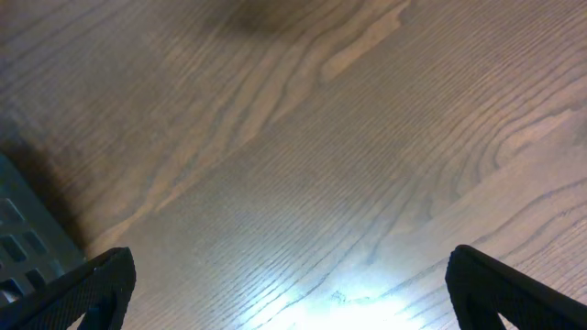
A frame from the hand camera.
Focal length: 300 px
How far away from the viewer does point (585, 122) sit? 0.301 meters
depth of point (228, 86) 0.309 meters
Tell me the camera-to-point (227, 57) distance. 0.308 meters
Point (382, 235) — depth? 0.310 meters
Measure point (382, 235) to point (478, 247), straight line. 0.102 meters
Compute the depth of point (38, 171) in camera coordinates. 0.318 meters
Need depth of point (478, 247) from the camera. 0.309 meters
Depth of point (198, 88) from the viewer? 0.310 meters
